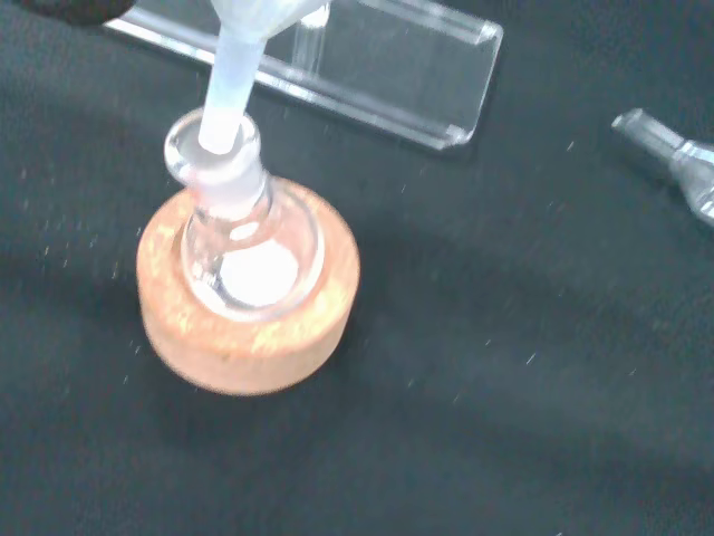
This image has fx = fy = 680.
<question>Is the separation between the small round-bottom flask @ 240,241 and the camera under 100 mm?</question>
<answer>No.</answer>
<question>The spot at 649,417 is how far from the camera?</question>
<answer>285 mm.</answer>
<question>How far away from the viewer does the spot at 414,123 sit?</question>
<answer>351 mm.</answer>
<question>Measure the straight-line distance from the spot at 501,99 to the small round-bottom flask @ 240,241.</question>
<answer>212 mm.</answer>
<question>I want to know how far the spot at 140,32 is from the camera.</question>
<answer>345 mm.</answer>
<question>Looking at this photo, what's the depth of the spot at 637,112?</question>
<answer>395 mm.</answer>
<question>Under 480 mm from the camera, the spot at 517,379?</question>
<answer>Yes.</answer>
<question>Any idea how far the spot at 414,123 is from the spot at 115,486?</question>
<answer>222 mm.</answer>
